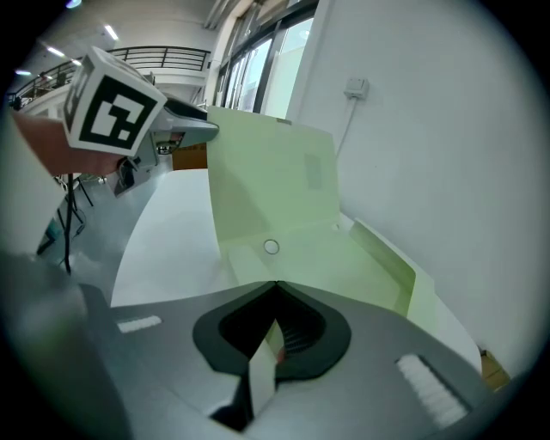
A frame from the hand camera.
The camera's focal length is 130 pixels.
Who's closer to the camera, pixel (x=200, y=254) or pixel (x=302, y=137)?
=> Pixel (x=200, y=254).
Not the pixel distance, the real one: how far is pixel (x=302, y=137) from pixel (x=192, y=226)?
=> About 12.7 in.
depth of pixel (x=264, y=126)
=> About 8.8 in.
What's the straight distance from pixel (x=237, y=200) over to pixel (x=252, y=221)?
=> About 1.8 in.
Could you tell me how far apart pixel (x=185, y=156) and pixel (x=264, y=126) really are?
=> About 31.8 in.
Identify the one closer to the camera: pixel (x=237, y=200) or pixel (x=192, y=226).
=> Pixel (x=237, y=200).
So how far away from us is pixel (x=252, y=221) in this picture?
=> About 9.3 in.
